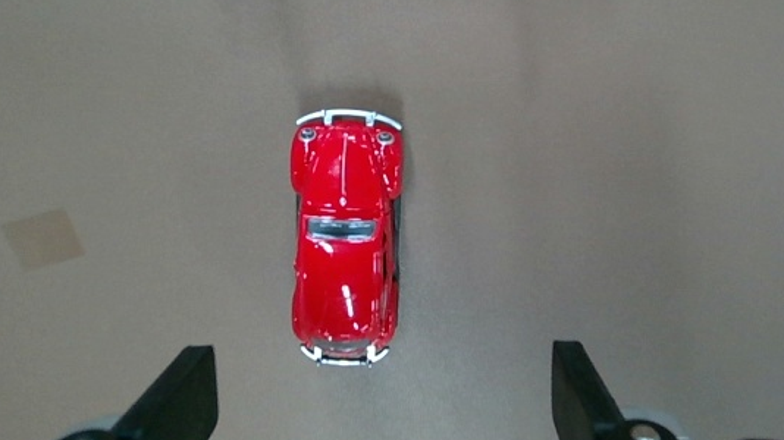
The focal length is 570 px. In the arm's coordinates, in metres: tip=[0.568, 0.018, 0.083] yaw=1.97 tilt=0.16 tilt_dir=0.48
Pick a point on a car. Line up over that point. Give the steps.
Car: at (348, 156)
Going straight down, the gripper lands at: (395, 253)
Offset right in the picture ≈ -0.016 m
Offset up in the picture ≈ 0.042 m
Picture right, in the arm's axes = (cos(yaw), sin(yaw)) = (cos(1.97), sin(1.97)) = (-0.389, 0.921)
Picture up, in the arm's axes = (-sin(yaw), cos(yaw)) = (-0.921, -0.389)
Move = offset right × picture right + offset up × picture up = -0.016 × (-0.389, 0.921) + 0.042 × (-0.921, -0.389) = (-0.032, -0.031) m
New position = tip + move = (0.568, 0.018) + (-0.032, -0.031) = (0.536, -0.013) m
Length of the move = √((-0.032)² + (-0.031)²) = 0.045 m
Lined up to begin with (within 0.02 m)? 0.045 ≥ 0.02, so no
